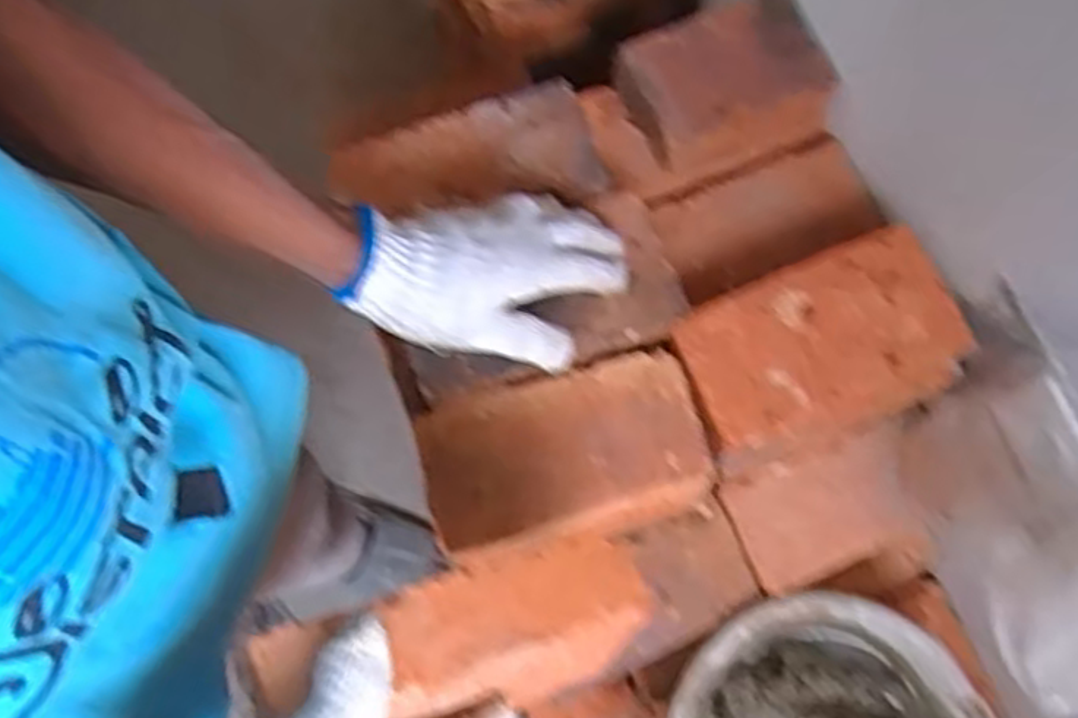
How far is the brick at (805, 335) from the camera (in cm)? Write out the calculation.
Edge pixels: (698, 405), (954, 298)
True size: about 19.8 cm
Size in pixels = sqrt((954 - 698)^2 + (405 - 298)^2) = 277 px
Focal length: about 970 px
Depth = focal length * true size / size in pixels = 970 * 19.8 / 277 = 69.3 cm
